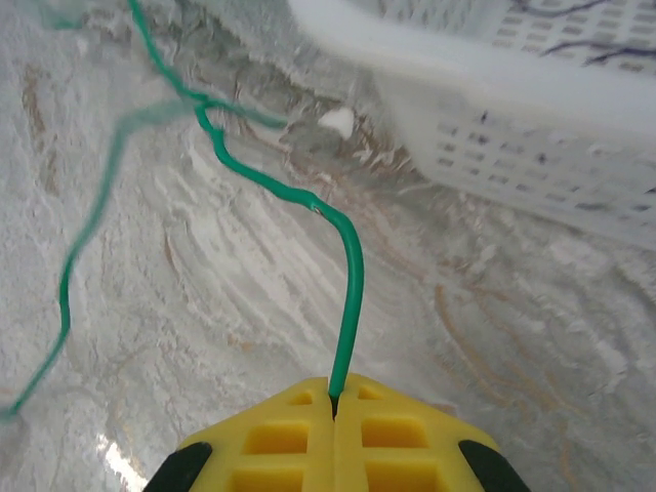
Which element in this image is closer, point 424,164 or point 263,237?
point 424,164

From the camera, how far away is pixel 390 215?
18.9 cm

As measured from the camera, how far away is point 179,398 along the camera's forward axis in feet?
0.546

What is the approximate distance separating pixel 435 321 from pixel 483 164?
6.5 centimetres

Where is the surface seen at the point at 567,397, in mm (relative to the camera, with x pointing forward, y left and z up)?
(148, -89, -56)

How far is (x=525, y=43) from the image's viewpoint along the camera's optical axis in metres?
0.215

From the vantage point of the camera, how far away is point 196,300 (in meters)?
0.184

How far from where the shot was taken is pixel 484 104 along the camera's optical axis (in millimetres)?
85

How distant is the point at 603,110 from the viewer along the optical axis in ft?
0.248

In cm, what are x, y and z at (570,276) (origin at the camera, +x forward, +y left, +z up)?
(16.7, -10.1, -1.2)

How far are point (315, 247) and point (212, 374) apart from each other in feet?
0.234

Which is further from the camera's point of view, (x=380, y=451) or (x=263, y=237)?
(x=263, y=237)

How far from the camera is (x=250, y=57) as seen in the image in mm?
248

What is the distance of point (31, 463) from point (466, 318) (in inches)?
7.44

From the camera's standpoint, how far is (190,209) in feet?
0.676

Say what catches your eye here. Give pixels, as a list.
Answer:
- green cable (354, 278)

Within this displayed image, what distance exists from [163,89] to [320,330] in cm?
18.2

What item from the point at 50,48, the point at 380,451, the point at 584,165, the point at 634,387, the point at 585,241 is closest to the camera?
the point at 380,451
